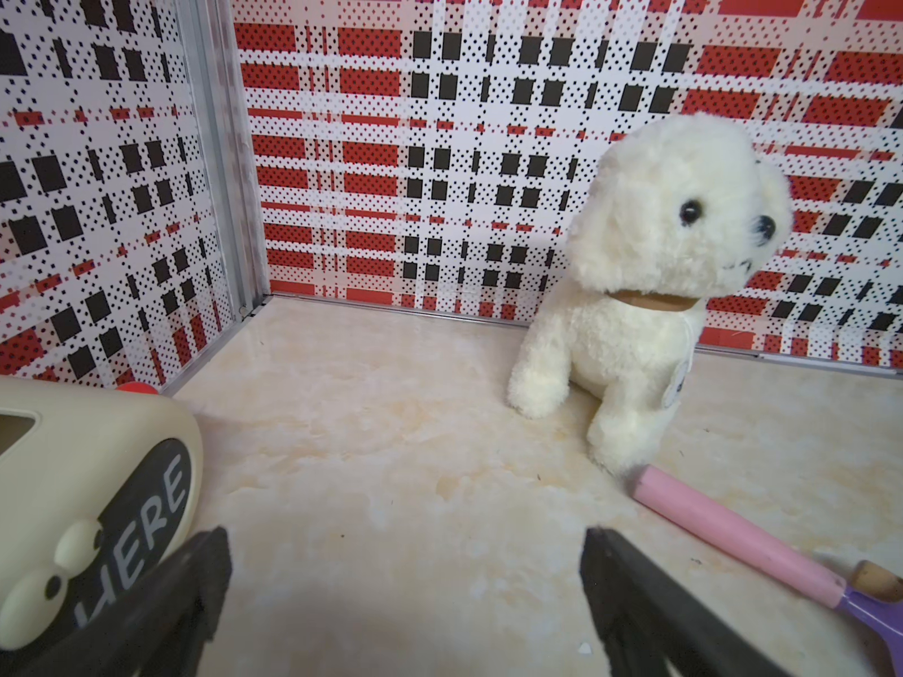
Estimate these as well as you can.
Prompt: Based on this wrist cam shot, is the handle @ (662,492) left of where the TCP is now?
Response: no

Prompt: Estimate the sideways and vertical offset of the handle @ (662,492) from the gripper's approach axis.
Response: Move the gripper 17.2 cm right and 11.3 cm down.

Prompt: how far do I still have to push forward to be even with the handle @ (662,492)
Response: Around 11.8 cm forward.

